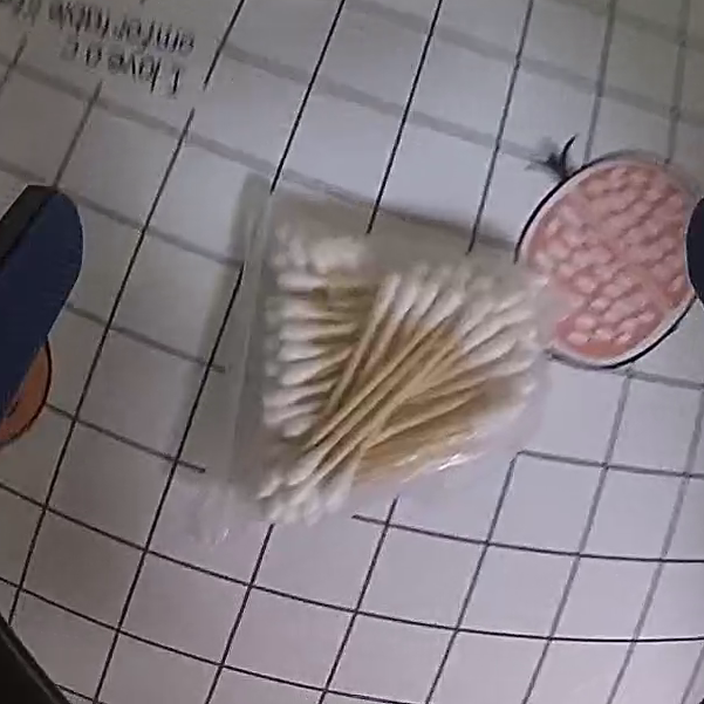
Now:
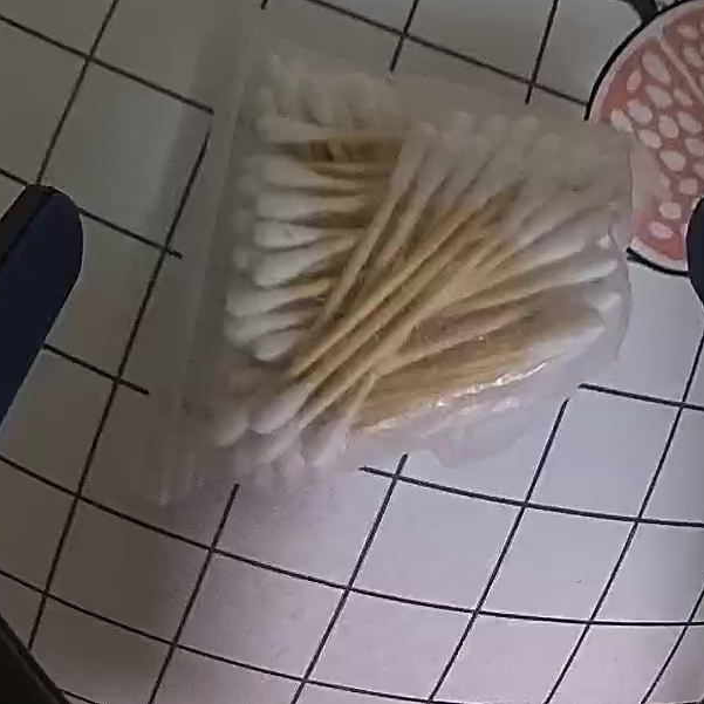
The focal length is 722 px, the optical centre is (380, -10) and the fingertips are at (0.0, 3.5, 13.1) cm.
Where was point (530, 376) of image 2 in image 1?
[476, 438]
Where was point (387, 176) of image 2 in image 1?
[369, 308]
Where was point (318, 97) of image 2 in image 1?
[317, 257]
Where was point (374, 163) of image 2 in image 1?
[359, 300]
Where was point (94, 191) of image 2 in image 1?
[154, 326]
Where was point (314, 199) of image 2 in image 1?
[319, 327]
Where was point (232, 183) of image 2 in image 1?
[259, 318]
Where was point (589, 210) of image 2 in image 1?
[515, 324]
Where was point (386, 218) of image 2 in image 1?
[370, 335]
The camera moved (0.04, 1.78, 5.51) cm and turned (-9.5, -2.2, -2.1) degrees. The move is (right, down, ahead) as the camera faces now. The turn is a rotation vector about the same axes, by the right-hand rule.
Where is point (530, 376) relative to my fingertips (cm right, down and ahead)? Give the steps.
Match in image 1: (476, 438)
Lens distortion: too large to triangulate
Estimated depth ≈ 11.2 cm
Right of the camera ≈ 2.6 cm
Down from the camera ≈ 6.8 cm
Offset = (right, down, depth) − fingertips = (2.6, 6.8, 11.2) − (0.0, 3.5, 13.1) = (2.6, 3.3, -1.9) cm
If I closed now, would that point be between the fingertips? no
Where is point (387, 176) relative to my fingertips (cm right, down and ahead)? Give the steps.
Match in image 1: (369, 308)
Lens distortion: too large to triangulate
Estimated depth ≈ 11.6 cm
Right of the camera = (x − centre x) × depth / focal length = (387 − 380) × 11.6 / 722 = 0.1 cm
Down from the camera = (y − centre y) × depth / focal length = (176 − (-10)) × 11.6 / 722 = 3.0 cm
Offset = (right, down, depth) − fingertips = (0.1, 3.0, 11.6) − (0.0, 3.5, 13.1) = (0.1, -0.5, -1.5) cm
If I closed now, would that point be between the fingertips? yes
